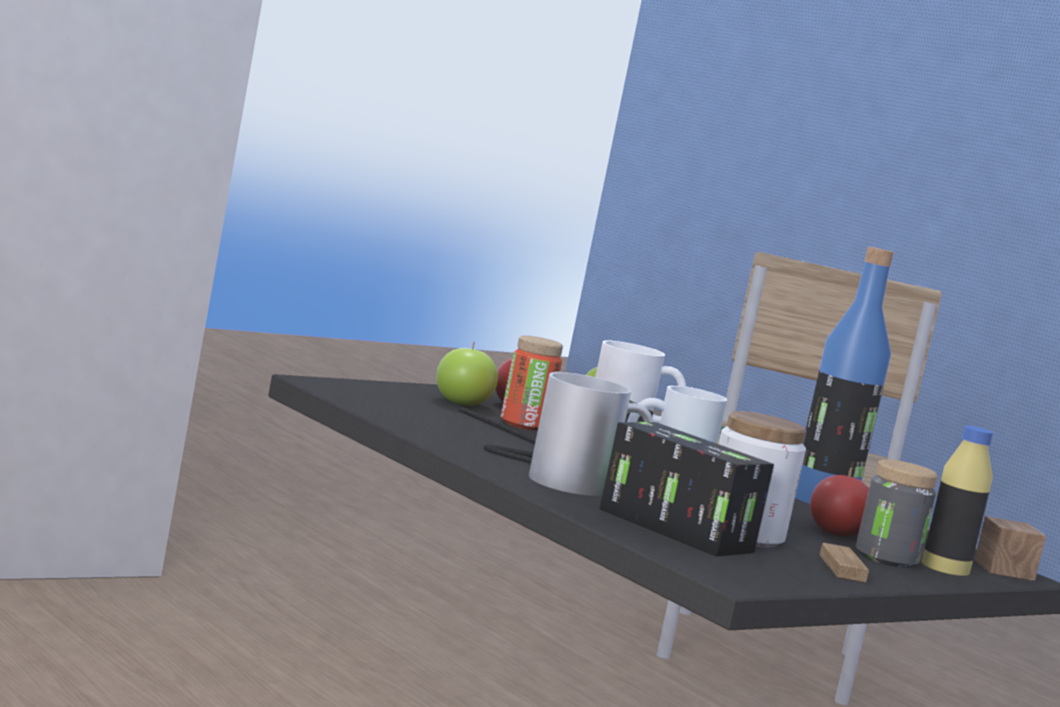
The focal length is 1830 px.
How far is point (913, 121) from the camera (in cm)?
601.3
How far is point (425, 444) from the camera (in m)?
2.01
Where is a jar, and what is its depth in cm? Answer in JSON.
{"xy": [530, 380], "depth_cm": 219.9}
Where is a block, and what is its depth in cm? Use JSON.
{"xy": [1009, 548], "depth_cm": 193.5}
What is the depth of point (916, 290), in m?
4.05
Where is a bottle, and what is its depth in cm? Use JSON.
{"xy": [849, 384], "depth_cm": 208.7}
